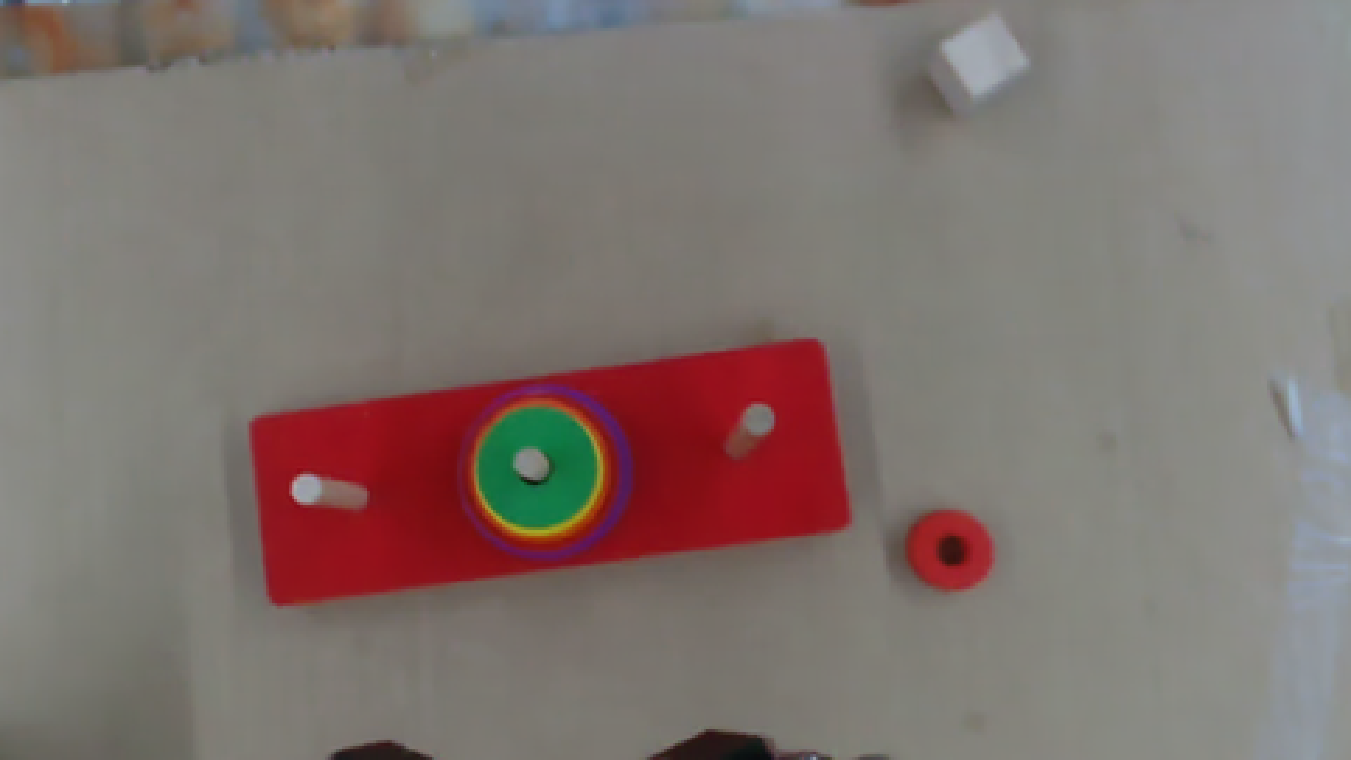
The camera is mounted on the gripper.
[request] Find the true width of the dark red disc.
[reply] 2.6 centimeters
